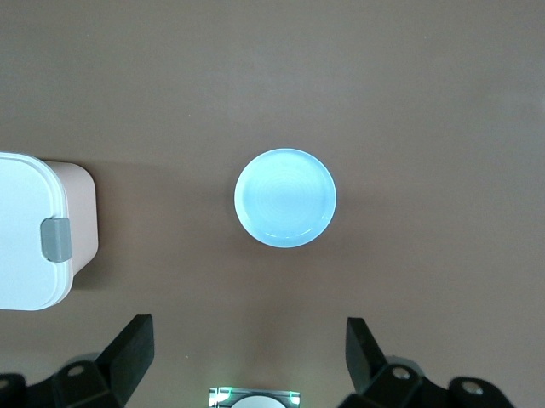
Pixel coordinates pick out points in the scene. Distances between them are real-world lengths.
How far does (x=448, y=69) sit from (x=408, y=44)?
0.083 metres

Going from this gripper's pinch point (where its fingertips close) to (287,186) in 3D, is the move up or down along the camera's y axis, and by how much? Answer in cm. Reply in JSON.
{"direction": "up", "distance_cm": 9.4}

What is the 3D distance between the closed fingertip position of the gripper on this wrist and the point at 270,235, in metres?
0.463

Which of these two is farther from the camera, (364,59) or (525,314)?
(525,314)

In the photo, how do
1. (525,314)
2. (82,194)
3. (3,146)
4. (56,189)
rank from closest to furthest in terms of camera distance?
(56,189) → (82,194) → (3,146) → (525,314)

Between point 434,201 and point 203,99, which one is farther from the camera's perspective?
point 434,201

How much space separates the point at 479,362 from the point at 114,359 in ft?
2.666

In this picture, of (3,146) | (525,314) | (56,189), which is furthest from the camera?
(525,314)

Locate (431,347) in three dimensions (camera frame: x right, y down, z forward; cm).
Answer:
(33.0, 29.9, 68.8)

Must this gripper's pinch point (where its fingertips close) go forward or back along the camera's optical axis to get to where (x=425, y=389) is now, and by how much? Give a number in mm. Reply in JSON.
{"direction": "back", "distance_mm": 63}

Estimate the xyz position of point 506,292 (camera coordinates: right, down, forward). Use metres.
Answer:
(0.468, 0.177, 0.660)

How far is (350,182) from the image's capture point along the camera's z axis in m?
0.611

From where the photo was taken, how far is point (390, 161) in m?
0.603

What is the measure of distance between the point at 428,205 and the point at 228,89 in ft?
1.397

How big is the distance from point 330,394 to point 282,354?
14.8 cm

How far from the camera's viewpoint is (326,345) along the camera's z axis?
2.255 ft

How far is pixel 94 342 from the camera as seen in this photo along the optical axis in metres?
0.688

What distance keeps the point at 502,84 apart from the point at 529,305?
0.444m

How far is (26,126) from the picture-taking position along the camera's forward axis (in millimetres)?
590

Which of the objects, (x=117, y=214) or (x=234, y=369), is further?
(x=234, y=369)

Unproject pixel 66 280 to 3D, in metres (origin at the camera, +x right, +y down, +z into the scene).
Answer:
(-0.315, 0.115, 0.495)

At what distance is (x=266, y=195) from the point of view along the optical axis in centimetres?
61.3

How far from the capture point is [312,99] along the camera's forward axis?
1.900 feet

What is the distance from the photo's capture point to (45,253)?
47.4 centimetres

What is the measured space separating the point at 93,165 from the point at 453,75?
0.666 m

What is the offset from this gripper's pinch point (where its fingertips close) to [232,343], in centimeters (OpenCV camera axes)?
(-7.7, 23.1, 52.4)

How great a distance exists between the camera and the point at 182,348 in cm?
69.0
